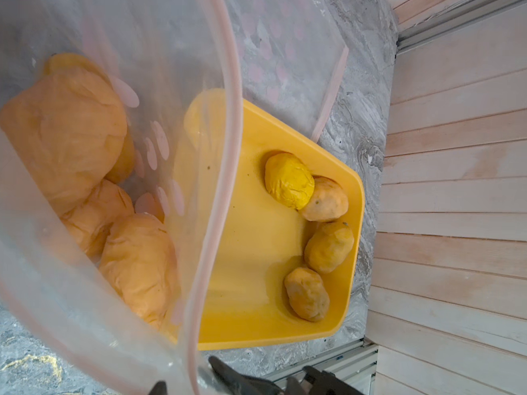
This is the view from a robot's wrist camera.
> Across, is the potato located at (x=309, y=298) bigger than 3 cm? Format: JSON
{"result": true}
> In the real world, how long is the potato located at (x=309, y=298)? [cm] Format: JSON
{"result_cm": 8}
